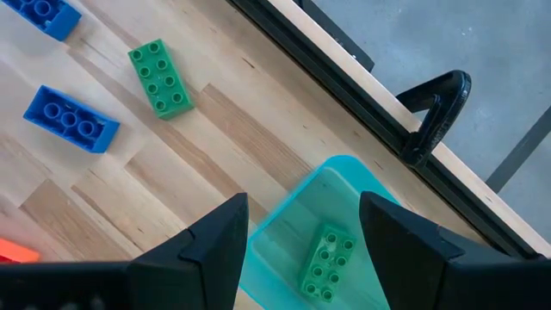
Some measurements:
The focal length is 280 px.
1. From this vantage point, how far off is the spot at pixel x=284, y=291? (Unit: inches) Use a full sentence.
From where the picture was taken, the spot at pixel x=284, y=291 is about 10.7 in away.
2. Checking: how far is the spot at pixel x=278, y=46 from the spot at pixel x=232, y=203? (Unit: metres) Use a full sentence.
A string stretched from the spot at pixel x=278, y=46 to the spot at pixel x=232, y=203 would measure 0.214 m.
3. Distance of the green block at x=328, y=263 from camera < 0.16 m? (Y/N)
N
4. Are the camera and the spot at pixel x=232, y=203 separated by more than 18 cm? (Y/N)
N
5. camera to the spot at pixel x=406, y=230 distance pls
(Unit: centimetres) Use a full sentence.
The range from the camera to the spot at pixel x=406, y=230 is 7.3 cm.
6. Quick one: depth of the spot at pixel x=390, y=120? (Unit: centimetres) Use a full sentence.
The spot at pixel x=390, y=120 appears at a camera distance of 26.3 cm.
